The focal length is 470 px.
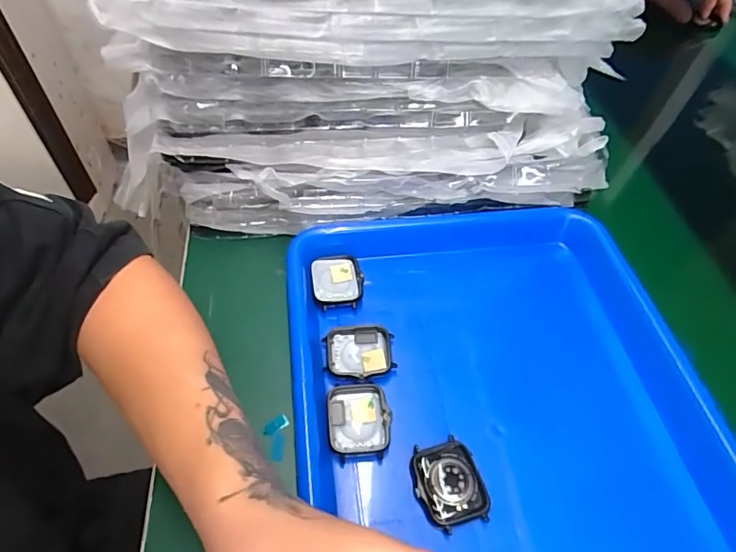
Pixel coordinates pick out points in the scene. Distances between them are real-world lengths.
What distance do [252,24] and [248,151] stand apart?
8.4cm

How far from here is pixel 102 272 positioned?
27.7 centimetres

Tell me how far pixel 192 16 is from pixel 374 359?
0.251 metres

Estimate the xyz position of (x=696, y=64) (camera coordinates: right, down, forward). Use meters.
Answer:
(0.498, -0.322, 0.754)

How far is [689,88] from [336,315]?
754 mm

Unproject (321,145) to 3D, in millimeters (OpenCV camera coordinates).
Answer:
(-36, -98, 351)

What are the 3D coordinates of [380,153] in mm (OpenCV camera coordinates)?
(9, -92, 355)

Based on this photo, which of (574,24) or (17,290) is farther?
(574,24)

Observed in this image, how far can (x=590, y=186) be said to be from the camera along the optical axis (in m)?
0.381

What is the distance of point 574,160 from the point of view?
1.199ft

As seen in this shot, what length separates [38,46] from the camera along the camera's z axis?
109.1 cm

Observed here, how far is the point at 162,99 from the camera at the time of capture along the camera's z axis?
1.079ft

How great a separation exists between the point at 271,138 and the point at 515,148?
181mm

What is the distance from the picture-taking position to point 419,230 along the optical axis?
1.237 ft

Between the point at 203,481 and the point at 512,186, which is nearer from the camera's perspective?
the point at 203,481

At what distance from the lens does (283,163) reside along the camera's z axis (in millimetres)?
347

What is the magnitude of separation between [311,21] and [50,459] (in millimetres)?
352

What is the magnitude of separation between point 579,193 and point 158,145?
0.336 metres

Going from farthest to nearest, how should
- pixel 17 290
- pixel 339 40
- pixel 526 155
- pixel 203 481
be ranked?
pixel 526 155, pixel 339 40, pixel 17 290, pixel 203 481

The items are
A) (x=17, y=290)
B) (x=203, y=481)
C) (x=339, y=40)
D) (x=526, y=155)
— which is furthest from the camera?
(x=526, y=155)

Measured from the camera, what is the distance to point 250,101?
0.337 meters

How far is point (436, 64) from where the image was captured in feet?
1.069
